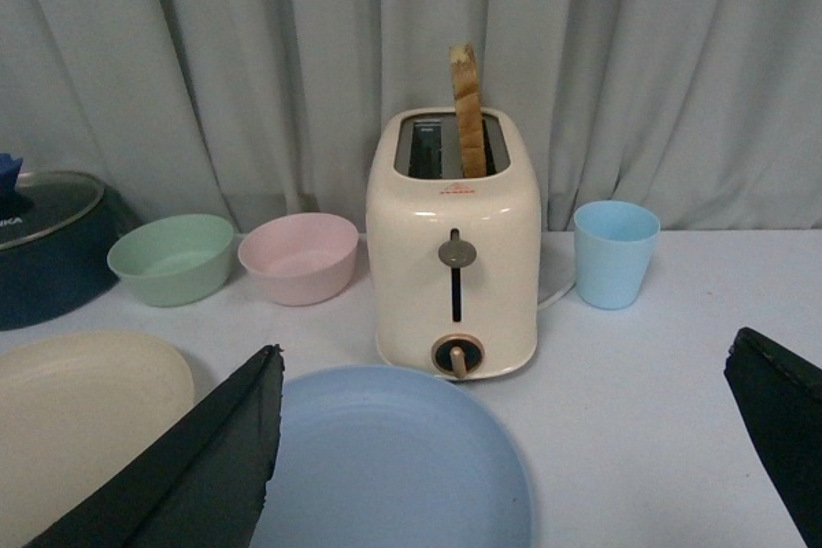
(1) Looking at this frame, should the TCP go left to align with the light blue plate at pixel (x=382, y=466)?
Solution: Yes.
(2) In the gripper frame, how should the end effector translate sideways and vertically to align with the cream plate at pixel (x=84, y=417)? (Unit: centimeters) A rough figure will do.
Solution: The alignment correction needed for the cream plate at pixel (x=84, y=417) in the end effector's frame is 28 centimeters left and 26 centimeters down.
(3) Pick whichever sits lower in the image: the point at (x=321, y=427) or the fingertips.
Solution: The point at (x=321, y=427) is lower in the image.
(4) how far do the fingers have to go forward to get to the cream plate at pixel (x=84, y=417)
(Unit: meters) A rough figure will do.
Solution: That'd be 0.21 meters.
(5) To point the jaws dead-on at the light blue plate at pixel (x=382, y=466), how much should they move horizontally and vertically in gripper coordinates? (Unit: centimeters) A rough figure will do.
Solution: It's 5 centimeters left and 26 centimeters down in the gripper's frame.
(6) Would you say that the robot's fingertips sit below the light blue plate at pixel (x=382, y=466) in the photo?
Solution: No.
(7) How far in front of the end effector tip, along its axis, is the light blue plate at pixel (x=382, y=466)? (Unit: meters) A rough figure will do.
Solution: Something like 0.16 meters.
